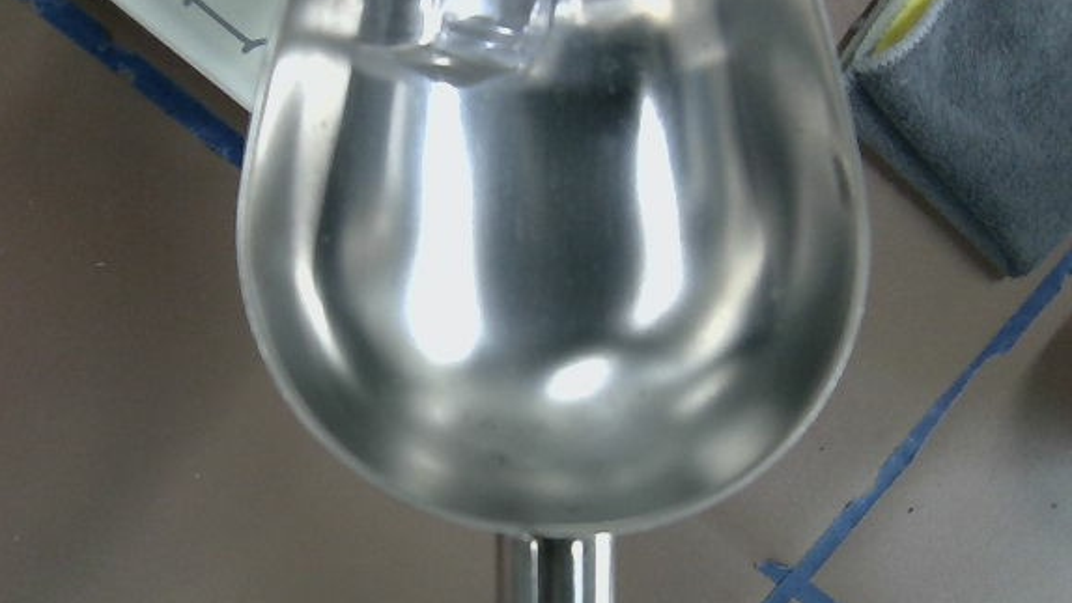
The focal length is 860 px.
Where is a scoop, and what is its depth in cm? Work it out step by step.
Location: (555, 260)
Edge pixels: (262, 349), (848, 349)
Size in the image = 848 - 262 = 586 px
Physical size ≈ 10.3 cm
Depth = focal length * physical size / size in the image = 860 * 10.3 / 586 = 15.1 cm
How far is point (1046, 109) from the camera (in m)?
0.34
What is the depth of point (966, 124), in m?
0.33
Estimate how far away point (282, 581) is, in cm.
33.6
